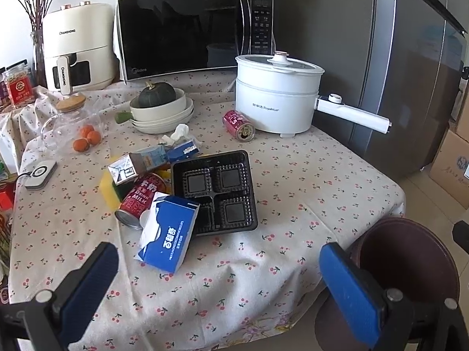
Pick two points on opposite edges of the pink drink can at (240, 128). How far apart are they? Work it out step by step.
Physical size ≈ 9.2 cm
Edge pixels: (224, 113), (251, 139)
Apparent size = √((251 − 224)² + (139 − 113)²) = 37 px
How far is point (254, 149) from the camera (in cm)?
52.8
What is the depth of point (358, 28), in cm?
49.1
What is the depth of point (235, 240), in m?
0.331
